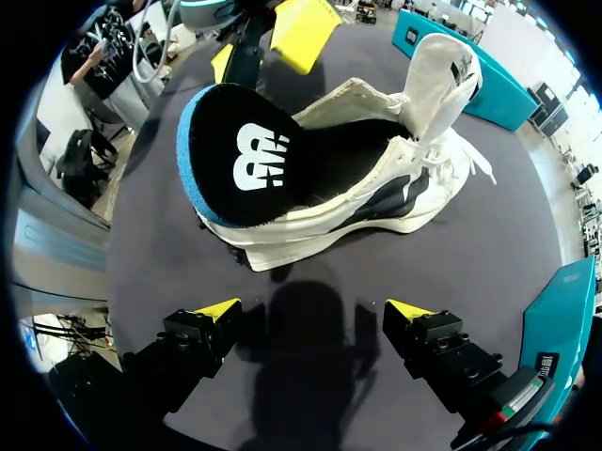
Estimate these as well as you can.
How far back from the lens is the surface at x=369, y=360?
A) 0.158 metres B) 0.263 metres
A) 0.158 metres

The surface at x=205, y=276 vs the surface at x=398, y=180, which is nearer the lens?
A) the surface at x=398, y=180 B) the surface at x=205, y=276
A) the surface at x=398, y=180

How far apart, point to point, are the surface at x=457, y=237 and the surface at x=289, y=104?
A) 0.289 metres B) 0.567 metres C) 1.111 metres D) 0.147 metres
A) 0.289 metres

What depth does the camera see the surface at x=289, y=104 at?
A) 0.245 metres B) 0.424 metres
A) 0.245 metres

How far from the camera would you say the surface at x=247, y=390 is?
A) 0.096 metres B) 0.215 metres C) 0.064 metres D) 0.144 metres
D) 0.144 metres

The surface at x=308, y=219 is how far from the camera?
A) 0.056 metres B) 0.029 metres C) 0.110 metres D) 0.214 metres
C) 0.110 metres

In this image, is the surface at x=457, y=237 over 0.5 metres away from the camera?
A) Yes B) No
B) No

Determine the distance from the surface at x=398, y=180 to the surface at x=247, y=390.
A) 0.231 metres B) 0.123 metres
A) 0.231 metres

